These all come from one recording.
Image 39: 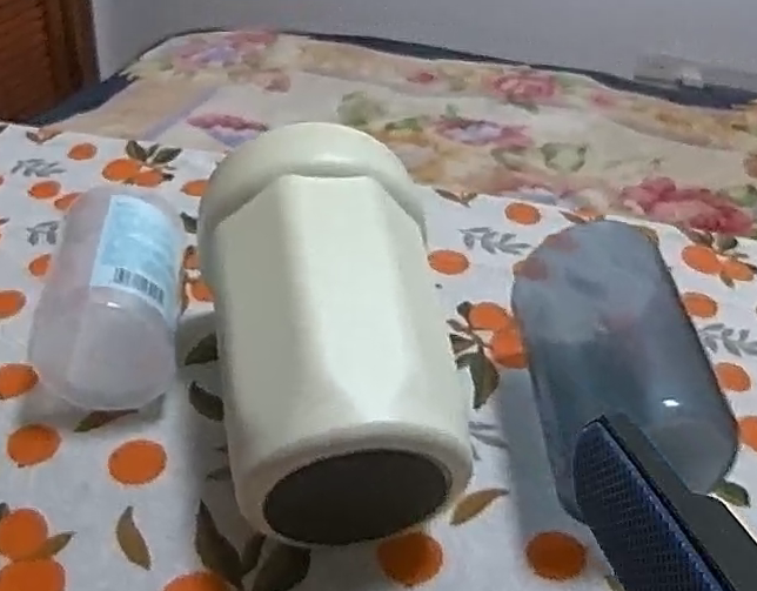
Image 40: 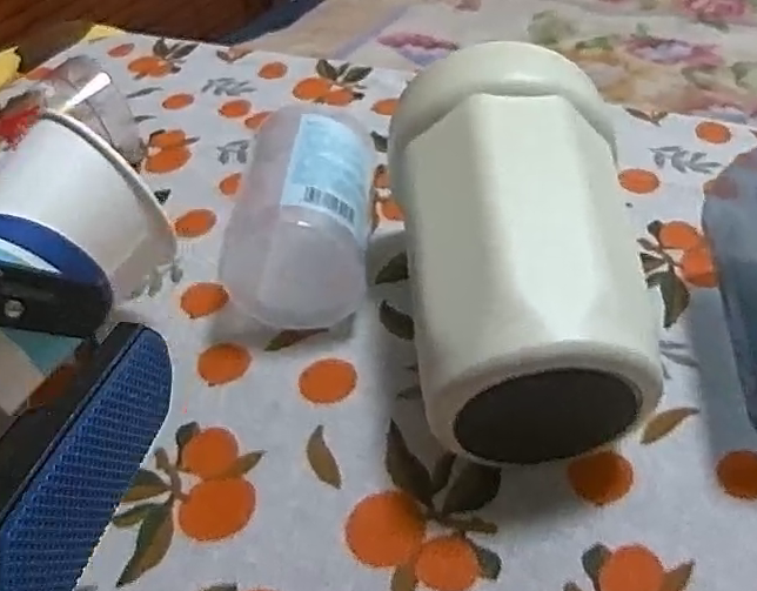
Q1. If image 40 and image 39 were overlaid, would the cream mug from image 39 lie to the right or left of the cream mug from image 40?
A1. left

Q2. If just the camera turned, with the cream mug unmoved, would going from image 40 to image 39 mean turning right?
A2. yes

